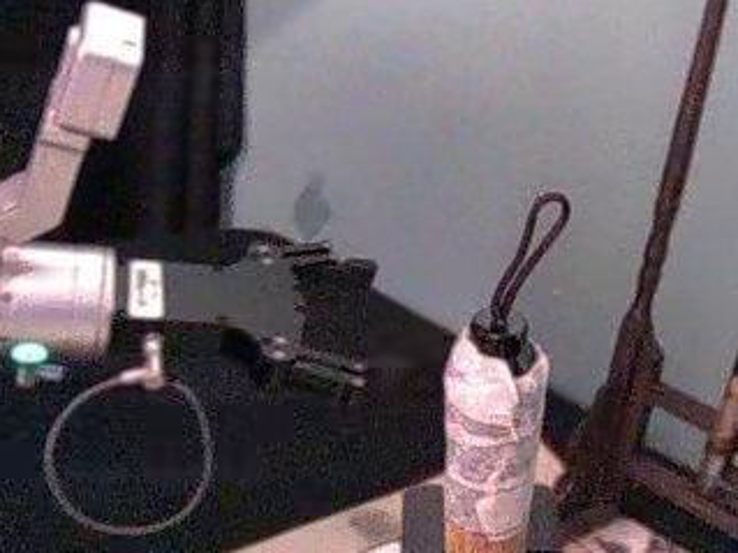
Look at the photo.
(1) Estimate how far from the lens the point at (144, 304) is. In inches, please. Return JSON.
Solution: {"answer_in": 18.3}
(2) Estimate how far from the lens the point at (218, 59) is. In inches, please. Return JSON.
Solution: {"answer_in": 40.6}
(3) Estimate how far from the lens the point at (648, 35) is. In inches, please. Return JSON.
Solution: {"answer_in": 24.3}
